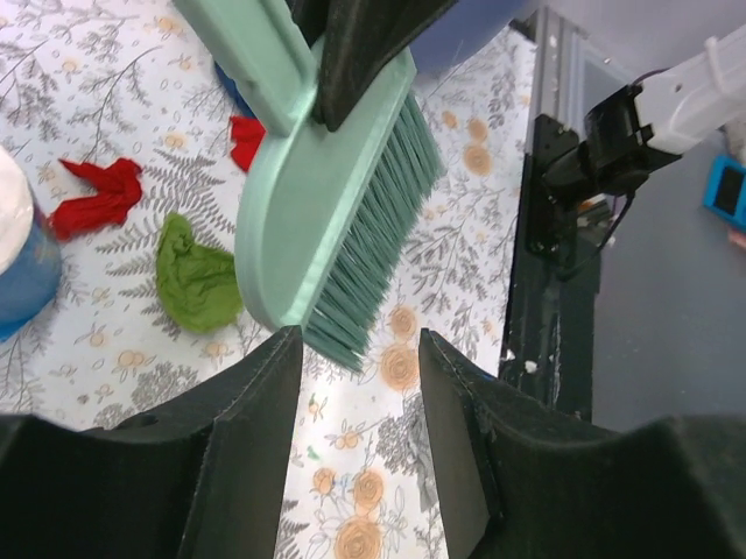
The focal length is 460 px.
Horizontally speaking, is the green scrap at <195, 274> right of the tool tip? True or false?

false

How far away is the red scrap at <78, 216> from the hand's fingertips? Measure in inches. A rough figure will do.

approximately 11 in

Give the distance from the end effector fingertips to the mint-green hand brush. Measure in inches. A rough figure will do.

approximately 2 in

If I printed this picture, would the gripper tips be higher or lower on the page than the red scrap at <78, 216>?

lower

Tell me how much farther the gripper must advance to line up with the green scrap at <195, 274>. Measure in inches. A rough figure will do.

approximately 6 in

